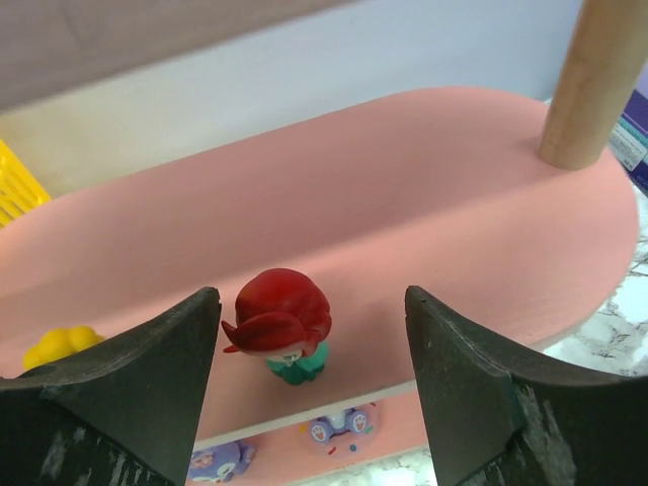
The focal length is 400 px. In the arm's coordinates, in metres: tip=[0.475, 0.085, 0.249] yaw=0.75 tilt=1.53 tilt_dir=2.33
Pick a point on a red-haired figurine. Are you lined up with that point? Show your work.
Red-haired figurine: pixel (281, 328)
Spot straight below the gripper: (310, 297)
Error right in the image ≈ -0.006 m
Error up in the image ≈ -0.018 m
Image right, in the arm's axes = (cos(yaw), sin(yaw)) = (cos(0.75), sin(0.75)) = (0.732, 0.682)
Image up, in the arm's axes = (-sin(yaw), cos(yaw)) = (-0.682, 0.732)
Move = error right × image right + error up × image up = -0.006 × (0.732, 0.682) + (-0.018) × (-0.682, 0.732) = (0.008, -0.017) m
Target = tip + move = (0.475, 0.085) + (0.008, -0.017) = (0.483, 0.068) m
Length of the move = √(0.008² + (-0.017)²) = 0.019 m
Lined up (within 0.02 m)? 0.019 < 0.02, so yes
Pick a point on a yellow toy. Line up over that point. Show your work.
Yellow toy: pixel (59, 343)
Spot straight below the gripper: (310, 297)
Error right in the image ≈ -0.084 m
Error up in the image ≈ -0.019 m
Image right, in the arm's axes = (cos(yaw), sin(yaw)) = (cos(0.75), sin(0.75)) = (0.732, 0.682)
Image up, in the arm's axes = (-sin(yaw), cos(yaw)) = (-0.682, 0.732)
Move = error right × image right + error up × image up = -0.084 × (0.732, 0.682) + (-0.019) × (-0.682, 0.732) = (-0.049, -0.071) m
Target = tip + move = (0.475, 0.085) + (-0.049, -0.071) = (0.426, 0.014) m
Length of the move = √((-0.049)² + (-0.071)²) = 0.086 m
Already lined up (within 0.02 m)? 0.086 ≥ 0.02, so no
